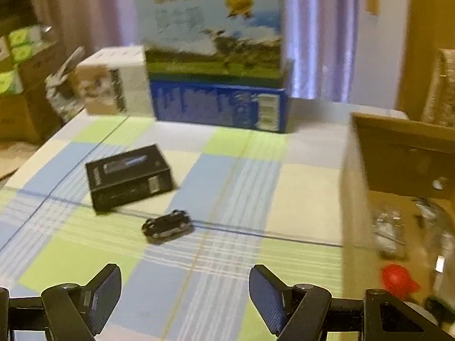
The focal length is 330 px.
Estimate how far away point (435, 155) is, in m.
0.386
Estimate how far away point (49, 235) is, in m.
0.470
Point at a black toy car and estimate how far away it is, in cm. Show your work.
Position in the image: (177, 222)
Edges: (143, 233), (190, 218)
Size in the image = sqrt((190 - 143)^2 + (233 - 218)^2) = 49 px
Physical size: about 6.6 cm
Distance = focal length * physical size / size in the image = 330 * 6.6 / 49 = 44.4 cm
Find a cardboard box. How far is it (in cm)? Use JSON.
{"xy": [225, 27], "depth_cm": 53.5}
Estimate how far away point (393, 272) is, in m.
0.303
